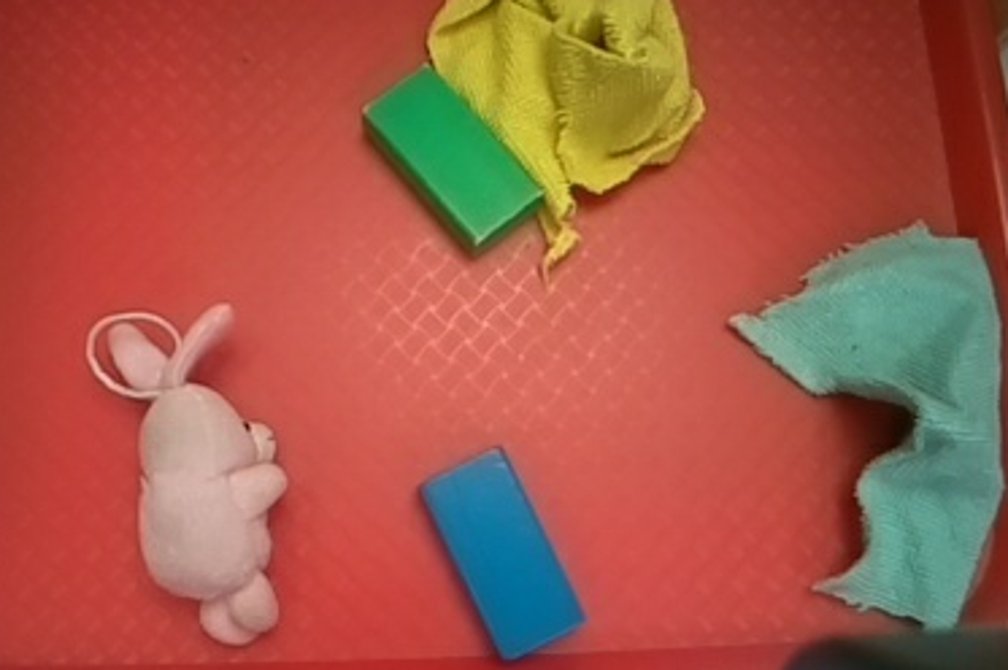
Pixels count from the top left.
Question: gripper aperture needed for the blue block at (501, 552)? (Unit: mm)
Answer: 30 millimeters

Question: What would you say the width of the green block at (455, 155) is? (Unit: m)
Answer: 0.029 meters

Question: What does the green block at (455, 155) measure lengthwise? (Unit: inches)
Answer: 2.4 inches

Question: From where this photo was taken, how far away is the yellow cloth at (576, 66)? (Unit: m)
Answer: 0.266 meters

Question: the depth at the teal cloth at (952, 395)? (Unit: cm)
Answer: 27.8 centimeters

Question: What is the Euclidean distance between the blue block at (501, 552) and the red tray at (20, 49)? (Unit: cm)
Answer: 23.9 centimeters

